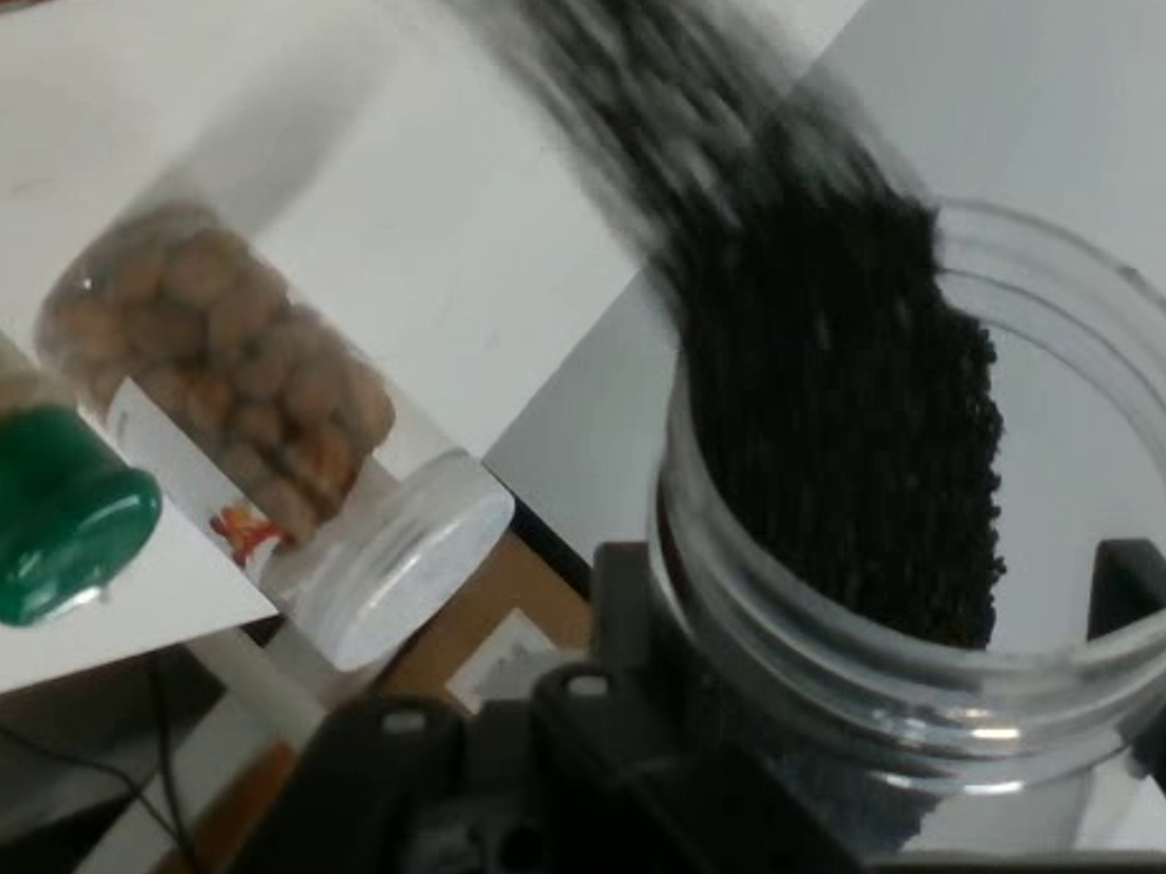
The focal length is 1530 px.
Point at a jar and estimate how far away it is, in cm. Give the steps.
Position in the image: (356, 518)
Opposite edges: (91, 249), (444, 602)
Apparent span = sqrt((444 - 91)^2 + (602 - 249)^2) = 499 px
True span: about 13.1 cm
Distance from the camera = focal length * true span / apparent span = 1530 * 13.1 / 499 = 40.2 cm
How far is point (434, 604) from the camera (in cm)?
42.6
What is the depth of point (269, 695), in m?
1.23
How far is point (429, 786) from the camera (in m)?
0.13
